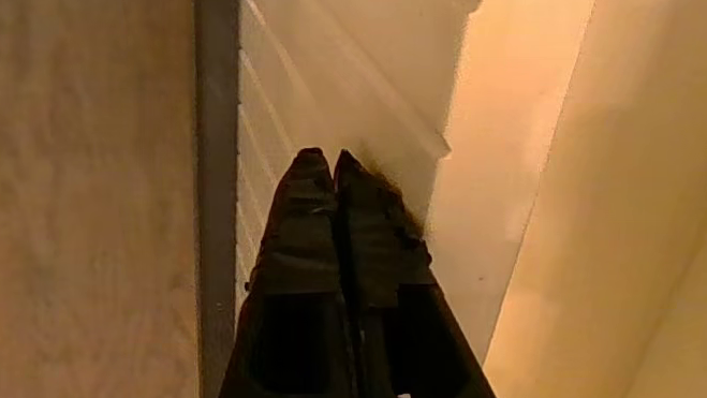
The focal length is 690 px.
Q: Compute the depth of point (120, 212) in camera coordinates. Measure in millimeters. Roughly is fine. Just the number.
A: 553
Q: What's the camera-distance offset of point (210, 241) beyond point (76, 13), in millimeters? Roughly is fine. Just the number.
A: 141
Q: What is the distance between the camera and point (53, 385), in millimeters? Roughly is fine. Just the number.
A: 633
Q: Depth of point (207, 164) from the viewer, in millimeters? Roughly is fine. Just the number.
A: 545
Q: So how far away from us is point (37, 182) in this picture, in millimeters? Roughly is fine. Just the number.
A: 513
